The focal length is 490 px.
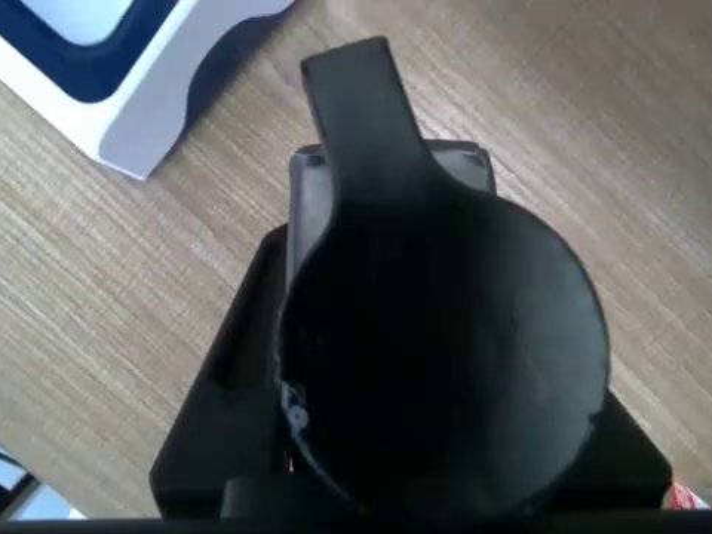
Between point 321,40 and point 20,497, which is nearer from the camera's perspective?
point 321,40

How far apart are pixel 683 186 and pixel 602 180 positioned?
33mm

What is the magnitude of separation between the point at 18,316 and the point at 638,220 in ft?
0.84

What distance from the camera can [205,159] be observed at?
0.625 ft

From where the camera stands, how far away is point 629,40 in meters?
0.20

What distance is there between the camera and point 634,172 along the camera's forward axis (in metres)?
0.20

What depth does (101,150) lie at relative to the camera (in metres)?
0.15

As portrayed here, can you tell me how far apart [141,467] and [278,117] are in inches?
6.20

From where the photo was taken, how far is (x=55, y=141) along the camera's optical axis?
187 mm

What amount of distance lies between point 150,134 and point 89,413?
0.12 metres

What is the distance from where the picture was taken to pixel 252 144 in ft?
0.63

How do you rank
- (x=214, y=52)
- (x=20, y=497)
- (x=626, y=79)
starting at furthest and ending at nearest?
(x=20, y=497) → (x=626, y=79) → (x=214, y=52)

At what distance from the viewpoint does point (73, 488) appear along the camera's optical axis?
0.662ft

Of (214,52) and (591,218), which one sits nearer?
(214,52)

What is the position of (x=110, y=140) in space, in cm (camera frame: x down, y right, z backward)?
(-4.1, -7.9, -15.2)

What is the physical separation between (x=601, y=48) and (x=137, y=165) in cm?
18.6

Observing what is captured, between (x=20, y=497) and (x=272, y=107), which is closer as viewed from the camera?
(x=272, y=107)

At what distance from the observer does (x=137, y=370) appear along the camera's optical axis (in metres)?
0.20

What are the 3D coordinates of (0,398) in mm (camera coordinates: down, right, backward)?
(56, -151, -197)

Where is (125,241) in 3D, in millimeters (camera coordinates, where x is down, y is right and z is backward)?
(-11, -94, -192)

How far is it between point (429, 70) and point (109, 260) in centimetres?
14.9

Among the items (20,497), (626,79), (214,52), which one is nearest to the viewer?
(214,52)

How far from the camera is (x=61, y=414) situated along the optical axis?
19.8cm
